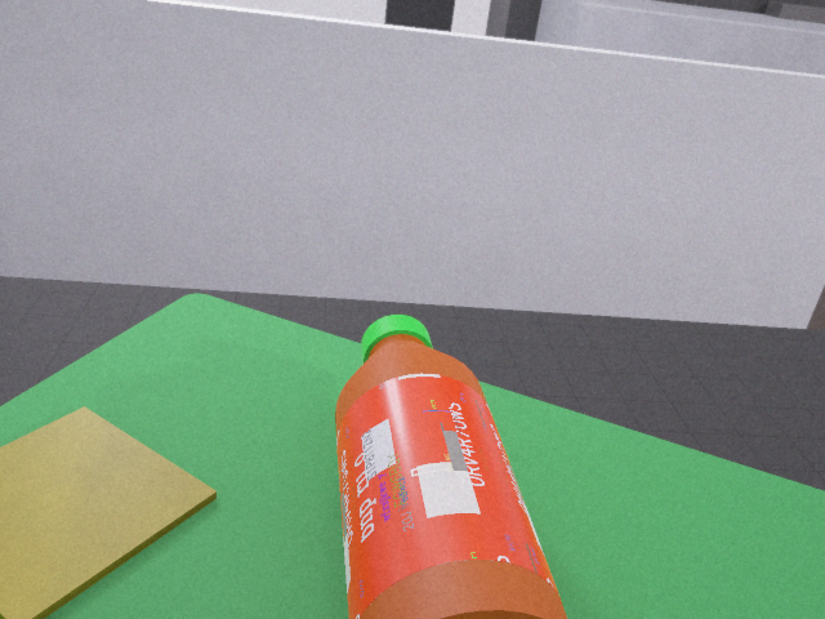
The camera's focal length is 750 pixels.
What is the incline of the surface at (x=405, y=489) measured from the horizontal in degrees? 29
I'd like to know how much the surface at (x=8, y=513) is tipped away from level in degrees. 0
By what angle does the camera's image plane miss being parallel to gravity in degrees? 28
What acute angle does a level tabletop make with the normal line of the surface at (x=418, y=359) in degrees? 87
